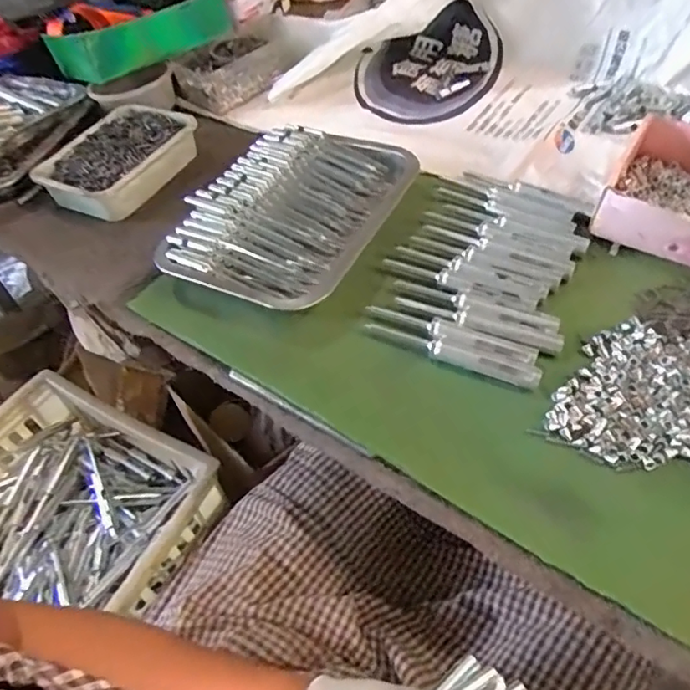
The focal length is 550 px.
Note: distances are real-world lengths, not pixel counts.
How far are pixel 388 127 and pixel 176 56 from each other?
361 mm

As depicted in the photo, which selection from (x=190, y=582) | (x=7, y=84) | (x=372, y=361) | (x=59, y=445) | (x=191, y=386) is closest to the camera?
(x=372, y=361)

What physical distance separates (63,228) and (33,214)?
0.046m

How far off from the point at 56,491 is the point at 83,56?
59.7 cm

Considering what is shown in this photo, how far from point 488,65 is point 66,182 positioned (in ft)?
1.813

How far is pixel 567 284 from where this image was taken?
49.4 cm

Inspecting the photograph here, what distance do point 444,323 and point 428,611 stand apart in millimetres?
270

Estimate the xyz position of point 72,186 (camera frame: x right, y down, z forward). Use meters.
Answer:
(-0.290, -0.168, 0.591)

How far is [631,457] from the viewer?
1.270ft

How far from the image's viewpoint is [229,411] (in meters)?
0.964

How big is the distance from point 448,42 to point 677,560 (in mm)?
694

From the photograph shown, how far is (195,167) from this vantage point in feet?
2.247

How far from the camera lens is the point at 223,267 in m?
0.513

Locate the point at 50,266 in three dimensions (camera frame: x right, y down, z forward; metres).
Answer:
(-0.313, -0.083, 0.590)

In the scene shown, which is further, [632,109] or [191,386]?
[191,386]

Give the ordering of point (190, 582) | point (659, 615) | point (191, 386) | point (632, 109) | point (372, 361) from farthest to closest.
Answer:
point (191, 386) → point (632, 109) → point (190, 582) → point (372, 361) → point (659, 615)

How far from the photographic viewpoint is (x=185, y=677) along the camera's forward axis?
0.377 m

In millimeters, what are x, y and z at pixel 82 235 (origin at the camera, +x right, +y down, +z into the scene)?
(-287, -120, 607)

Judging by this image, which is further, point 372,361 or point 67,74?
point 67,74

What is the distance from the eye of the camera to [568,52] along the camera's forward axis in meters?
0.724

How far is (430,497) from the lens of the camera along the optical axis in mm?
391

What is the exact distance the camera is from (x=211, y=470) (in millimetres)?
722

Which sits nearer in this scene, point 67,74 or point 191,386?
point 67,74
